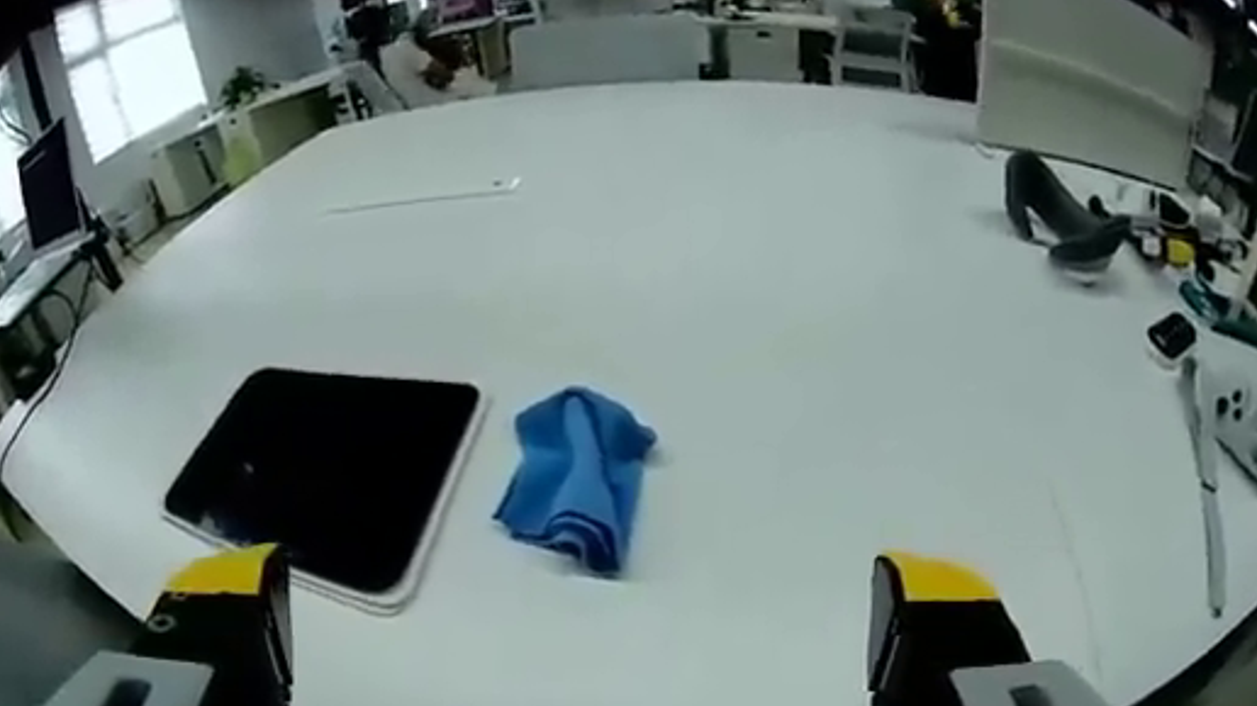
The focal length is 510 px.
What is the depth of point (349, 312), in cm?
45.2
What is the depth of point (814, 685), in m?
0.165
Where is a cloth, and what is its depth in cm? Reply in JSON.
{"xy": [578, 473], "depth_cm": 25.1}
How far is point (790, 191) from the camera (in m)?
0.519
